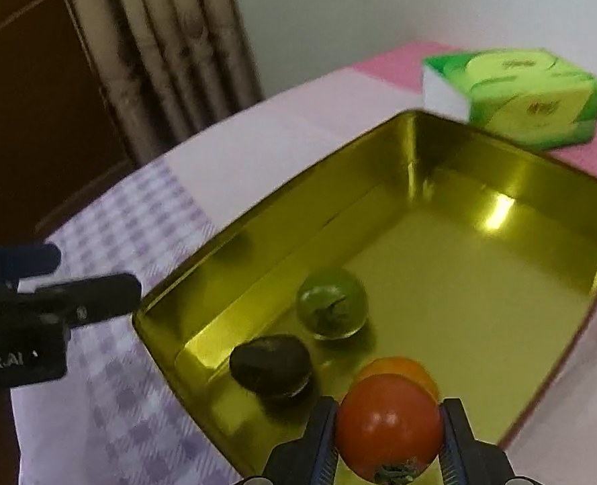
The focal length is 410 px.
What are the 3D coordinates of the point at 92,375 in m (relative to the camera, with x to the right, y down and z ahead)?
(-0.143, 0.082, 0.245)

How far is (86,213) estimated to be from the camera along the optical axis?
0.407 meters

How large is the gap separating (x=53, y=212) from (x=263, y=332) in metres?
1.219

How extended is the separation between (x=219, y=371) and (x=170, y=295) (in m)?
0.050

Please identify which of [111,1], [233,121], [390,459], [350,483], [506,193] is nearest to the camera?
[390,459]

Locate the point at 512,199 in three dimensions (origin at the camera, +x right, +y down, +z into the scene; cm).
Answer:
(14.5, -3.3, 25.8)

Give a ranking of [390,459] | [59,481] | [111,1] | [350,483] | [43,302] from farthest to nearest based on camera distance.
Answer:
[111,1]
[59,481]
[350,483]
[43,302]
[390,459]

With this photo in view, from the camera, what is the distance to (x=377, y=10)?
595mm

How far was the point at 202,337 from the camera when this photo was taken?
0.799 feet

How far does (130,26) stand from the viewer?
2.926 feet

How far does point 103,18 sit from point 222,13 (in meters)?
0.322

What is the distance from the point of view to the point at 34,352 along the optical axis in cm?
10.6

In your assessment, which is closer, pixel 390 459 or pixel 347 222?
pixel 390 459

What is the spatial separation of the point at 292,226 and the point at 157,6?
95.0 centimetres

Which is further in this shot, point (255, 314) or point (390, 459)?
point (255, 314)

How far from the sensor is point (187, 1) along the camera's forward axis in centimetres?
93.6

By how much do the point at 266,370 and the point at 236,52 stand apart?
108.4 cm

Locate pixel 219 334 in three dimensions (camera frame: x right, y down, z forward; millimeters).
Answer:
(-48, 53, 242)

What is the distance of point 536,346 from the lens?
0.183 meters

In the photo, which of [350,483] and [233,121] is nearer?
[350,483]

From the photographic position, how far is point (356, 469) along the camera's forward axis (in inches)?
3.88

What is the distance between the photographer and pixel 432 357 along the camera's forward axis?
19.6 cm

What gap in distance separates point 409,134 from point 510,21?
27.6cm
